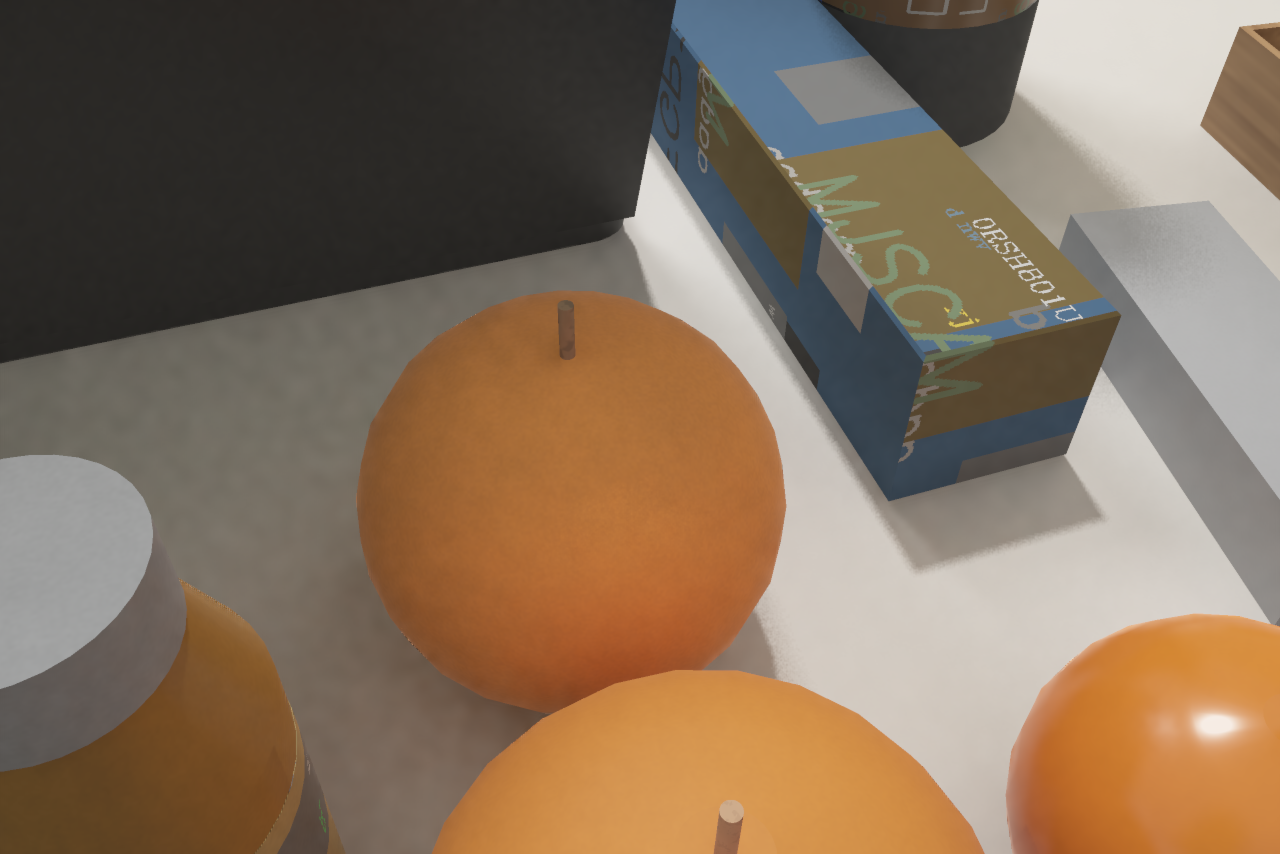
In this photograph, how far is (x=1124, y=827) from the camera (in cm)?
15.8

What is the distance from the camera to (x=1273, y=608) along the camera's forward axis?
0.776 feet

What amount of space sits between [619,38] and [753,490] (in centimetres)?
11.8

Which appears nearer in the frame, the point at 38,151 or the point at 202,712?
the point at 202,712

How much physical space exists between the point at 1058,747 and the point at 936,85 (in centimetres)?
22.5

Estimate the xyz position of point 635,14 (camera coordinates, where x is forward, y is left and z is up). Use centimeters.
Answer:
(25.2, 0.1, 8.8)

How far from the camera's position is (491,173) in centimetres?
28.3

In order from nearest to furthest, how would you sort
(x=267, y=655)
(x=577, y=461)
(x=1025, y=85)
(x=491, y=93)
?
(x=267, y=655), (x=577, y=461), (x=491, y=93), (x=1025, y=85)

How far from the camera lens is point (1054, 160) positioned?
35.6cm

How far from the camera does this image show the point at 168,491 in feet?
0.848

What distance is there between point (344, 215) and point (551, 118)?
54 millimetres

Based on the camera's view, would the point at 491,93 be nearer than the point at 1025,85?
Yes

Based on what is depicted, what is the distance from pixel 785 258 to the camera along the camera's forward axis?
0.283m

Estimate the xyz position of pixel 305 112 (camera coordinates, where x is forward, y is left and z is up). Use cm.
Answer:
(24.6, 7.0, 6.5)

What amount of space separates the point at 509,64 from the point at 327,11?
42mm

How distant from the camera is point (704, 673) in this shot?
0.518 ft

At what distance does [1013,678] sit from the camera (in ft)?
0.749
